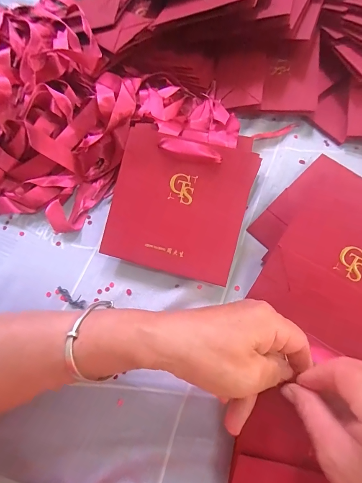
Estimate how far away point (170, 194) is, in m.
0.298
